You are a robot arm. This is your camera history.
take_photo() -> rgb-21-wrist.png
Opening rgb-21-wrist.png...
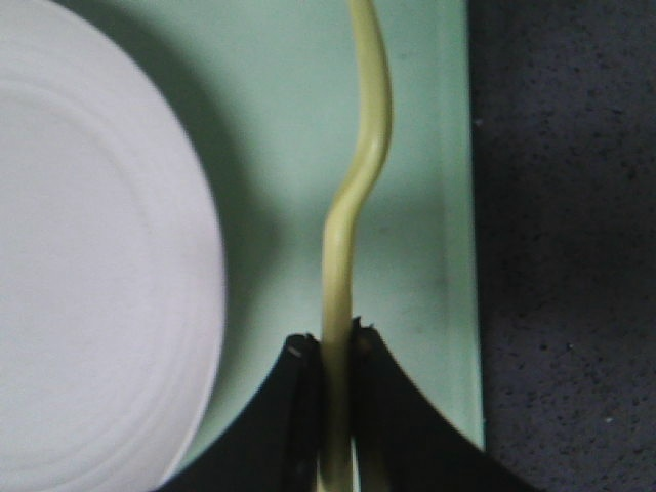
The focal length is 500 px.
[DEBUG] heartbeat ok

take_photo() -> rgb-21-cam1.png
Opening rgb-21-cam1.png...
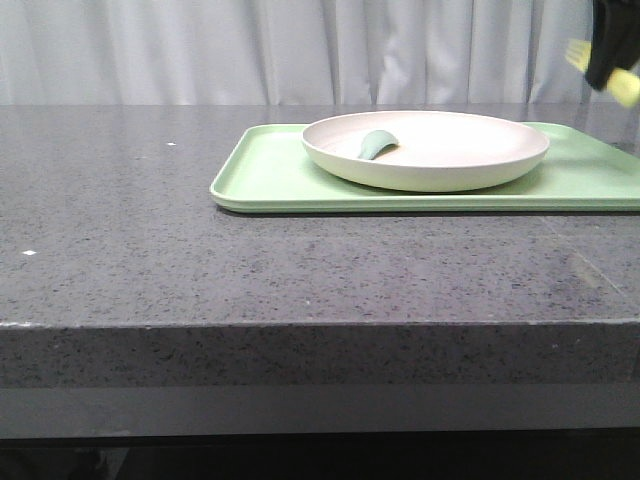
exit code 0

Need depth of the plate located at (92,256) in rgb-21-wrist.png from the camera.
Approx. 0.206 m
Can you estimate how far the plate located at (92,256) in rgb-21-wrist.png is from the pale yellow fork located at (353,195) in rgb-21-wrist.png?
Approx. 0.138 m
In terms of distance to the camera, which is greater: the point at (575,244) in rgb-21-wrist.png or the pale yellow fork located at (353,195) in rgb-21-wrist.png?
The point at (575,244) in rgb-21-wrist.png
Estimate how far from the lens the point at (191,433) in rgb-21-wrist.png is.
Approx. 0.181 m
